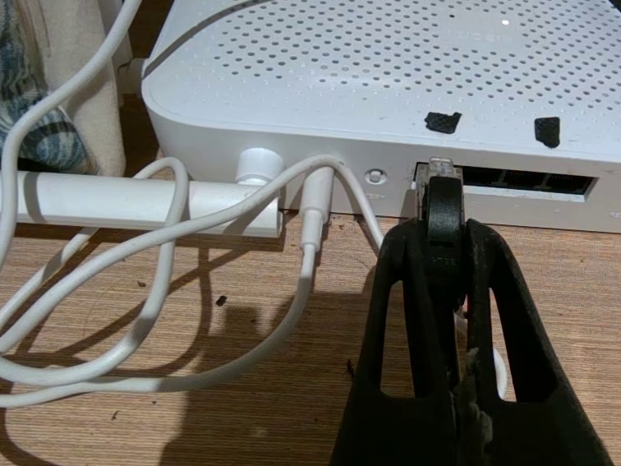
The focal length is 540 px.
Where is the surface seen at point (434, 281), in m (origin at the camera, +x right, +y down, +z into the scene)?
(0.027, 0.011, 0.114)

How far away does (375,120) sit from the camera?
0.497 feet

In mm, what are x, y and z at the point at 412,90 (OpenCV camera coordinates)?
(30, -42, 158)

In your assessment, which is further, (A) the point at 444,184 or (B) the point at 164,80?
(B) the point at 164,80

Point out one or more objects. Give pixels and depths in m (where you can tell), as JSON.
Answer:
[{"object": "router", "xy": [444, 48], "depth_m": 0.169}, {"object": "ethernet cable", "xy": [442, 212]}]

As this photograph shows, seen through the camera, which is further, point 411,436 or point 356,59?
point 356,59

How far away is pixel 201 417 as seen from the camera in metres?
0.140

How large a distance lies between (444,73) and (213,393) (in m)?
0.113

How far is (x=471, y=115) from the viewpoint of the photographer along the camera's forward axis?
0.152 m

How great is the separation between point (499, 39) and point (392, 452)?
0.147 meters

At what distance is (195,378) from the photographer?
0.129 metres

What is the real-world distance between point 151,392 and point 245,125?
2.86 inches

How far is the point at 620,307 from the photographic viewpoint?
6.01 inches

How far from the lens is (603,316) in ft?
0.496

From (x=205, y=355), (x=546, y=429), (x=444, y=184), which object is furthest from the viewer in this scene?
(x=205, y=355)

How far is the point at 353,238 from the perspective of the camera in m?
0.171

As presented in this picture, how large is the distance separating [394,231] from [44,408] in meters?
0.099

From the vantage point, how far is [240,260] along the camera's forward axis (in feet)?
0.552
